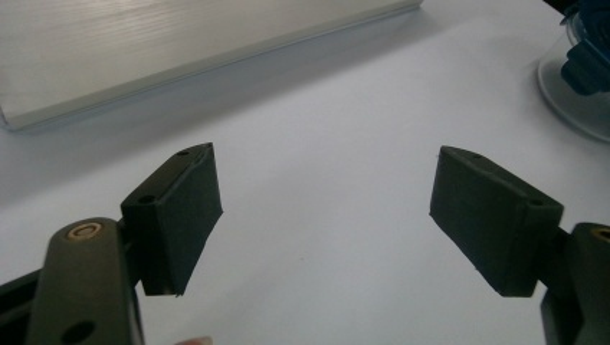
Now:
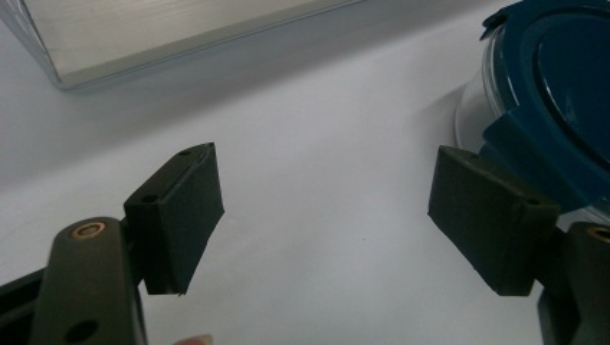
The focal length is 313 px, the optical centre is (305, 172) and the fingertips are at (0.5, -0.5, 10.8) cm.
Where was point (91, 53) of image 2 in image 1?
[41, 97]
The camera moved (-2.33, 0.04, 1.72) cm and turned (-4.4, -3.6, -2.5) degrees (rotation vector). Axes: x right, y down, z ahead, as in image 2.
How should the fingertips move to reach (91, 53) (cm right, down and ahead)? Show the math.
Same point in image 1: (41, 97)
Lens distortion: small
Corrected for the turn = (41, 97) rotated by (4.4, 3.6, 2.5) degrees = (72, 65)
Shift in x = 72 - 91 = -19 px
Pixels from centre = 72 - 305 = -233 px
Depth = (focal length · move right - pixels from centre · move ahead) / shift = (313 · (-2.33) - (-233) · 1.72) / (-19) = (-729.29 - (-400.76)) / (-19) = -328.53 / (-19) = 17.3 cm
Right of the camera = (x - centre x) · depth / focal length = (91 - 305) · 17.3 / 313 = -11.8 cm
Down from the camera = (y - centre y) · depth / focal length = (53 - 172) · 17.3 / 313 = -6.6 cm
From the fingertips = (right, down, depth) - fingertips = (-11.8, -6.6, 17.3) - (0.5, -0.5, 10.8) = (-12.3, -6.1, 6.5) cm
Would closing now pinch that exact spot? no
